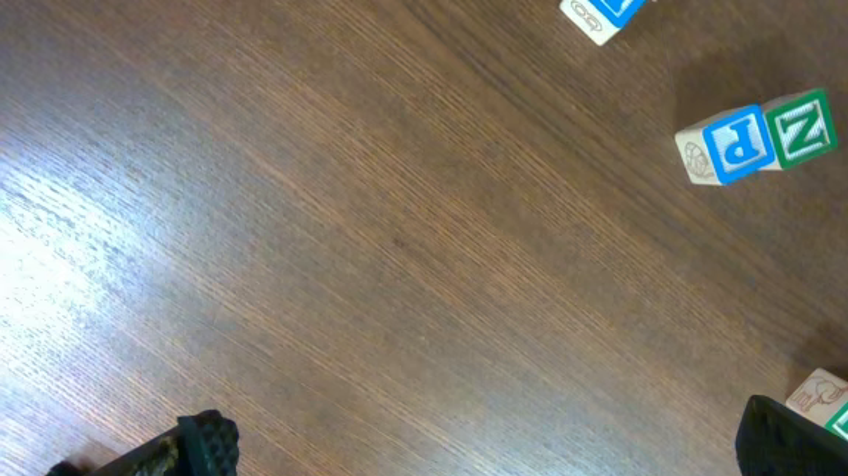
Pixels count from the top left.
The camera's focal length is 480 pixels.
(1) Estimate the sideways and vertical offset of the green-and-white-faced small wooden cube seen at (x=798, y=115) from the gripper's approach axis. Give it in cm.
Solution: right: 15.6, up: 3.7
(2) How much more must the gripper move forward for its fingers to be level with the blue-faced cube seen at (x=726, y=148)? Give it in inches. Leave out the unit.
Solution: 6.3
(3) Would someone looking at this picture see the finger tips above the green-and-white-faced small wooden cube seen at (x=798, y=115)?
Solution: no
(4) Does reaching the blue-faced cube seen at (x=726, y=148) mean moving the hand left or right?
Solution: right
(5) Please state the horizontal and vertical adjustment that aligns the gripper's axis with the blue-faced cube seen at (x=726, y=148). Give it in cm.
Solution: right: 12.3, up: 2.2
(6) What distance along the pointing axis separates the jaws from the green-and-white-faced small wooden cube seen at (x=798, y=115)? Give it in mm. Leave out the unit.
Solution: 164
